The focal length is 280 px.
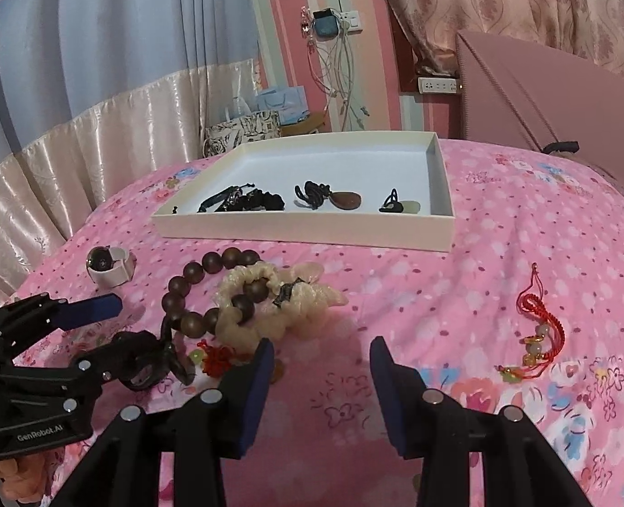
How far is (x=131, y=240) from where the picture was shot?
34.0cm

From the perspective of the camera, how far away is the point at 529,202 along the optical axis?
9.11 inches

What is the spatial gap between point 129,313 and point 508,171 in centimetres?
46.1

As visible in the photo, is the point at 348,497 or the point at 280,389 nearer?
the point at 348,497

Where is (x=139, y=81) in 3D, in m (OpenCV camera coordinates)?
(-0.447, -0.452, 0.520)

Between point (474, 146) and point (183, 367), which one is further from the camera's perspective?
point (474, 146)

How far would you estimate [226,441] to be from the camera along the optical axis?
6.0cm

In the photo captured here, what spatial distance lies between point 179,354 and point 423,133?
406 millimetres

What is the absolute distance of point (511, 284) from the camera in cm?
16.6

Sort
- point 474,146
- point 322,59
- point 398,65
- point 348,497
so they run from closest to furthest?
point 348,497, point 474,146, point 398,65, point 322,59

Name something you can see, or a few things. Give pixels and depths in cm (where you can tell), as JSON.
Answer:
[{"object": "red tassel charm", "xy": [540, 332], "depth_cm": 13.0}, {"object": "small red-and-green charm", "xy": [210, 358], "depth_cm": 16.3}, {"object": "white tray", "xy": [440, 185]}, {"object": "brown bead bracelet", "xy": [183, 285]}, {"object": "cream scrunchie", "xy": [274, 307], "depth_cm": 17.8}, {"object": "white-banded watch", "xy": [109, 265]}]

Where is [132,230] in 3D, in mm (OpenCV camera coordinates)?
(-272, -39, 362)

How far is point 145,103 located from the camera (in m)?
0.568

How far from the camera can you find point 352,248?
0.773 ft

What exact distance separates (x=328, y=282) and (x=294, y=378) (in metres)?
0.081

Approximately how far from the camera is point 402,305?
17.6 centimetres

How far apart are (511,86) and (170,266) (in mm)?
1079

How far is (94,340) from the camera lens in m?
0.199
